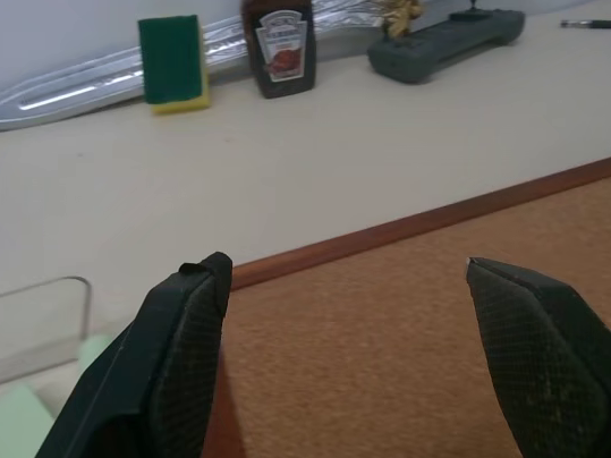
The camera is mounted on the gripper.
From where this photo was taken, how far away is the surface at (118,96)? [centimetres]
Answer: 53.9 cm
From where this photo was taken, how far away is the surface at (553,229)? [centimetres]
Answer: 26.9 cm
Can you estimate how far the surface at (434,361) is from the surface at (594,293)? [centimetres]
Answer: 9.6 cm
